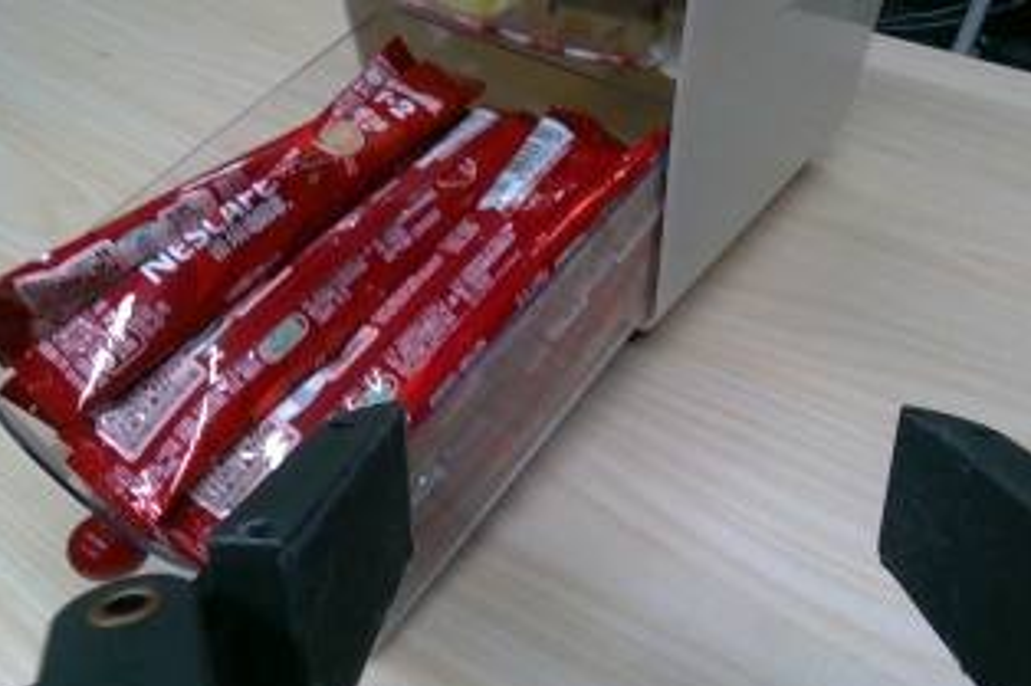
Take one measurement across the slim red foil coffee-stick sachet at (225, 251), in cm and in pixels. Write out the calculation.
True span ≈ 14.5 cm
Edge pixels: (39, 403), (444, 74)
Span in the image = √((444 - 39)² + (403 - 74)²) = 522 px
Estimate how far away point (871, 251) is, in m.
0.28
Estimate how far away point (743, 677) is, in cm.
18.3
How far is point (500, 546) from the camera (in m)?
0.20
